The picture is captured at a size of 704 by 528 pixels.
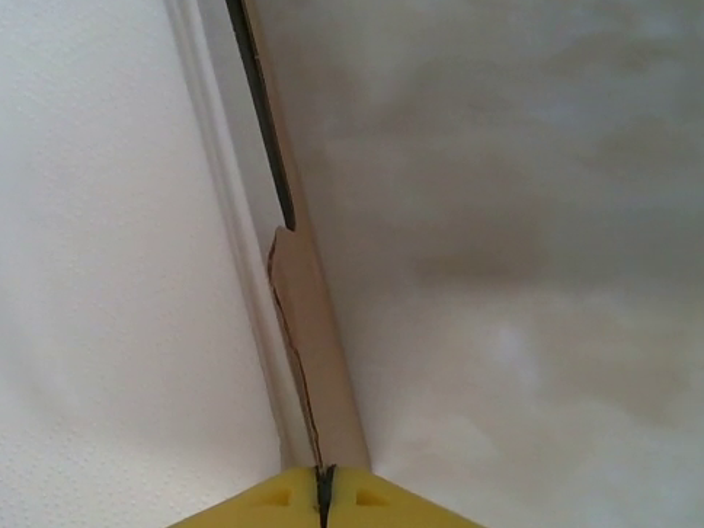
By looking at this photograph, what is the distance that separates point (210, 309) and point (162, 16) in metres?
0.07

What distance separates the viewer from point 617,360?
0.430 feet

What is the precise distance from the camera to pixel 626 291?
0.429ft

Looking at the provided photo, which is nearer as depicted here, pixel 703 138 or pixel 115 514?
pixel 703 138

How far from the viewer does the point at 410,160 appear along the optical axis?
14.0 centimetres

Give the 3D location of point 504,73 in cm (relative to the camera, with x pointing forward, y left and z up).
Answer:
(13.6, -3.5, 4.4)

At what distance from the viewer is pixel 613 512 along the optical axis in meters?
0.13

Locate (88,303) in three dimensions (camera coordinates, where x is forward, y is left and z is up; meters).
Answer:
(0.145, 0.069, -0.010)

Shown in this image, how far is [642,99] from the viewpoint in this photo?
5.13 inches

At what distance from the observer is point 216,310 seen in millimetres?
140

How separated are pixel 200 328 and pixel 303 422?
0.114ft

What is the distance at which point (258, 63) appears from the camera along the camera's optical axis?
0.467 feet

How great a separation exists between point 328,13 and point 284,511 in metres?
0.12

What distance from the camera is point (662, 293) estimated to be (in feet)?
0.42

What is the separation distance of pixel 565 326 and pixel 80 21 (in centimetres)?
13.9

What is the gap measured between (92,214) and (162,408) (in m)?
0.05

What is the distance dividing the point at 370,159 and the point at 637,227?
0.06 m

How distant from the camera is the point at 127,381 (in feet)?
0.48

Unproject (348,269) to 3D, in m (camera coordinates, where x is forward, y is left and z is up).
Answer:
(0.142, 0.001, -0.002)
